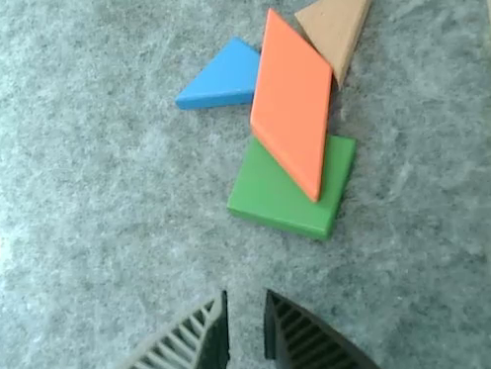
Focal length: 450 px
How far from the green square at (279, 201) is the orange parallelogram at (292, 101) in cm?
3.2 cm
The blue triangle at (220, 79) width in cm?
2.6 cm
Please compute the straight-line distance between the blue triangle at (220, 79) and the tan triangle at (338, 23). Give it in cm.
4.4 cm
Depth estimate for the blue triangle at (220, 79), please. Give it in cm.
15.0 cm
